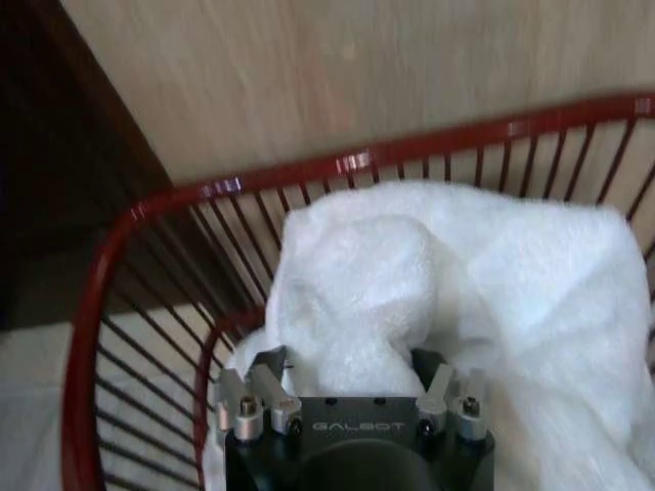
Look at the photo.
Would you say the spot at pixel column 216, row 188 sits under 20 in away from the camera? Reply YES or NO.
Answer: YES
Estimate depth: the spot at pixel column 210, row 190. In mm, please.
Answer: 266 mm
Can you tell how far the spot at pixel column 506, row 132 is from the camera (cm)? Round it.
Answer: 22 cm
